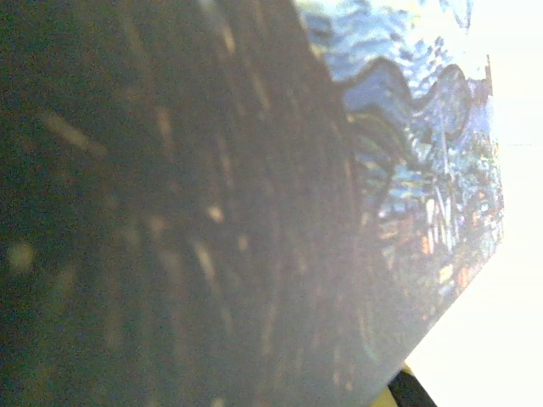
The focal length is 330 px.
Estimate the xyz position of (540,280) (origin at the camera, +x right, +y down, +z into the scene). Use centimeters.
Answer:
(58.0, 16.1, 70.1)

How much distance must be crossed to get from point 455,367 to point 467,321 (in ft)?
0.31

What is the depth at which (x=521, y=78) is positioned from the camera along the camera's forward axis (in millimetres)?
596

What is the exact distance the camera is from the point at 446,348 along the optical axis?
67.3 cm

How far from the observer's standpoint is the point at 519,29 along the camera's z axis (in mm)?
503

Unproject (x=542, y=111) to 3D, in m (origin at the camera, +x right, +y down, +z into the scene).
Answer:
(0.566, -0.191, 0.680)

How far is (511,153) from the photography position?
0.80 metres

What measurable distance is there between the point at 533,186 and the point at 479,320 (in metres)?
0.34

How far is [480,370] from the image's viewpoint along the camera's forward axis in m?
0.66

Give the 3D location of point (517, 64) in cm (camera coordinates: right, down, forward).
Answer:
(42.9, -24.0, 56.6)

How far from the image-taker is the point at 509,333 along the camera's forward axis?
67.3 cm

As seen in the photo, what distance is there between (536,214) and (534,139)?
0.18m

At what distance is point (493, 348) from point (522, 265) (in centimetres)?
19.0

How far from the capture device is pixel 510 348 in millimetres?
664

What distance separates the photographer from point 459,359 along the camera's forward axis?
2.181 ft

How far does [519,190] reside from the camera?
2.526 ft
